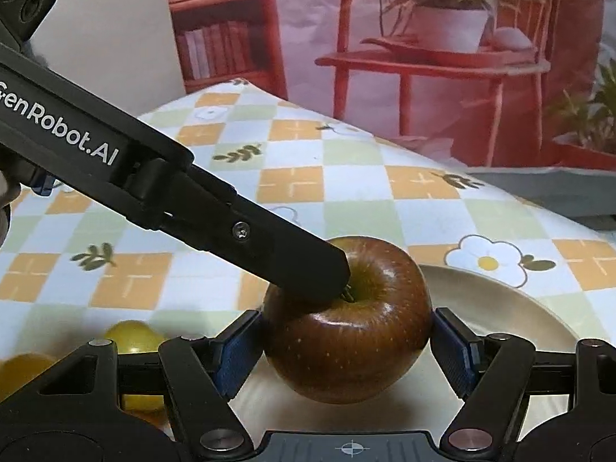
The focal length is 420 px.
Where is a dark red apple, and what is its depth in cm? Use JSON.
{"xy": [349, 324], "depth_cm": 11.8}
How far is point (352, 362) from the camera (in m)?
0.117
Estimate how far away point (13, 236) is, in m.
0.306
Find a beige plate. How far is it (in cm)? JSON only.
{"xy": [513, 320], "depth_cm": 20.3}
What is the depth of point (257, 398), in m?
0.189
